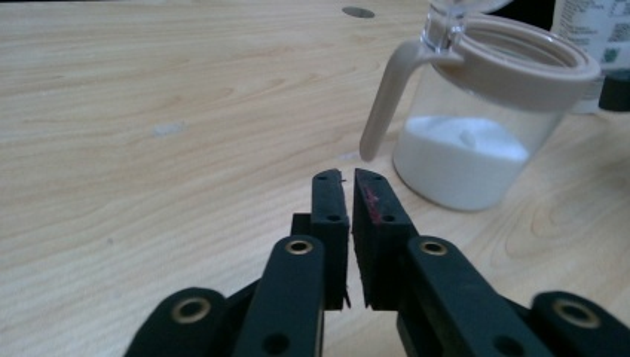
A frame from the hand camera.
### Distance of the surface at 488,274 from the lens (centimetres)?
Around 17.2 cm.

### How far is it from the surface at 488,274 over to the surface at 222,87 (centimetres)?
23.7 cm or so.

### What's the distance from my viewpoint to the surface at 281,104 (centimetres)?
Roughly 26.5 cm from the viewpoint.

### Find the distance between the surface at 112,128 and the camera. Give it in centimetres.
Roughly 21.6 cm.

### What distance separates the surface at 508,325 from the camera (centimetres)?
I'd say 5.0 cm.

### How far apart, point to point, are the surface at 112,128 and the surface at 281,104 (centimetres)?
About 12.3 cm, straight-line.

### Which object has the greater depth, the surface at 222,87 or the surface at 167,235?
The surface at 222,87, I'd say.

